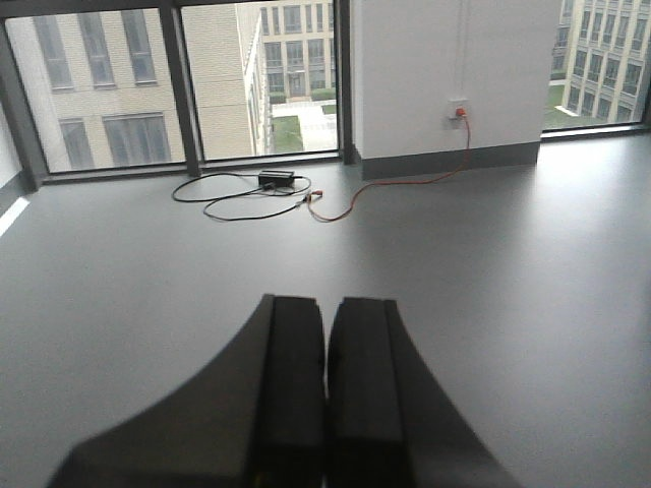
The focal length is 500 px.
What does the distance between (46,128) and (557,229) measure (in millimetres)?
2519

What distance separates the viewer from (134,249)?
79.33 inches

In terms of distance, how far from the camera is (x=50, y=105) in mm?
2617

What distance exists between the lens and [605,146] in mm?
2709

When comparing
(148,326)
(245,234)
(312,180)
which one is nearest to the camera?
(148,326)

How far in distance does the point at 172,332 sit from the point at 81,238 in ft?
2.828

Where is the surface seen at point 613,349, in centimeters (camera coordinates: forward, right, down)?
(135.5, 78.9, 34.6)

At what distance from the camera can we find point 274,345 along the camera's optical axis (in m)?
0.108

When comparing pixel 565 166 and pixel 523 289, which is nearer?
pixel 523 289

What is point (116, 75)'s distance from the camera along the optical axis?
2.578 meters

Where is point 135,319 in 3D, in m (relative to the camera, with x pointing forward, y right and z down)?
(1.597, -0.580, 0.317)

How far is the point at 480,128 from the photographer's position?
248.7 cm

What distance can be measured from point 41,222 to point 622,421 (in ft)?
7.607

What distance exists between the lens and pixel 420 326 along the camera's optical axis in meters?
1.482

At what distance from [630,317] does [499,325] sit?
1.224 ft

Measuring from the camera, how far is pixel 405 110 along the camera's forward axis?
241.3cm

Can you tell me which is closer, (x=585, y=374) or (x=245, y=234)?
(x=585, y=374)

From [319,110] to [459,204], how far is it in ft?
3.134

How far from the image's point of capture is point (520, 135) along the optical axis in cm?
252.4

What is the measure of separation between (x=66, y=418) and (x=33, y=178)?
174.5 centimetres

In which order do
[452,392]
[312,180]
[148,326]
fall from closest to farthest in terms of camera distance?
[452,392] → [148,326] → [312,180]

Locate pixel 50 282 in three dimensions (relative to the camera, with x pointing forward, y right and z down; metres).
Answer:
(1.834, -0.976, 0.226)

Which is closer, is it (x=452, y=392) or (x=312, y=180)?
(x=452, y=392)
